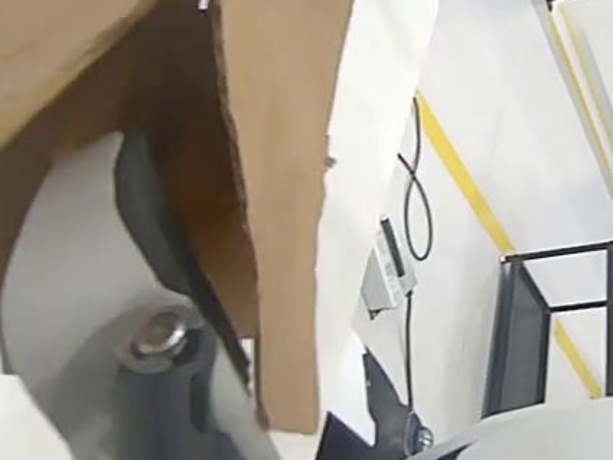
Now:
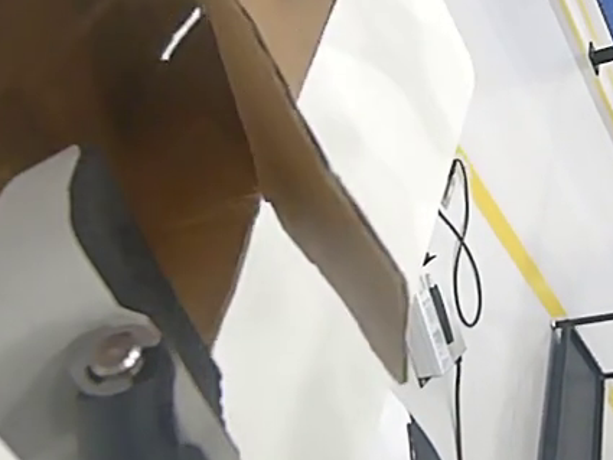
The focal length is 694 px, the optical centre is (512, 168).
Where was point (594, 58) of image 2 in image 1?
out of view
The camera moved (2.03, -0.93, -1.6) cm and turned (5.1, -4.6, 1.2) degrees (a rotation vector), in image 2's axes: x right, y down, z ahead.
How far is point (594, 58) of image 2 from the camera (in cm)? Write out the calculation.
Same point in image 1: out of view, so can't triangulate
Estimated depth ≈ 352.9 cm
